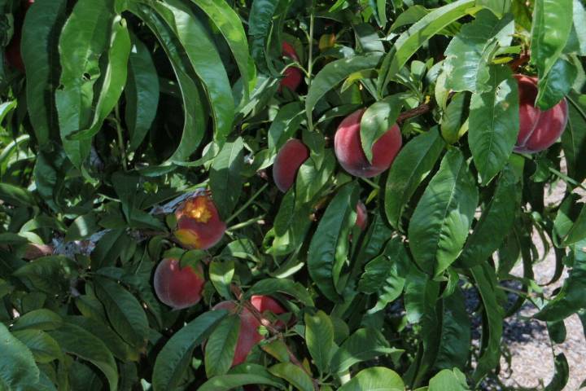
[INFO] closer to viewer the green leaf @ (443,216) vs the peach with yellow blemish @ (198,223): the green leaf
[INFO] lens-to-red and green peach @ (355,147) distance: 0.979 m
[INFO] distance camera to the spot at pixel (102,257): 1.197 m
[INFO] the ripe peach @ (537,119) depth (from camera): 0.907 m
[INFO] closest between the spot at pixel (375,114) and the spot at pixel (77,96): the spot at pixel (77,96)
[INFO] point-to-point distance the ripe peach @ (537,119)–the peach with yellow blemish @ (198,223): 0.453 m
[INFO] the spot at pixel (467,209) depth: 0.909 m
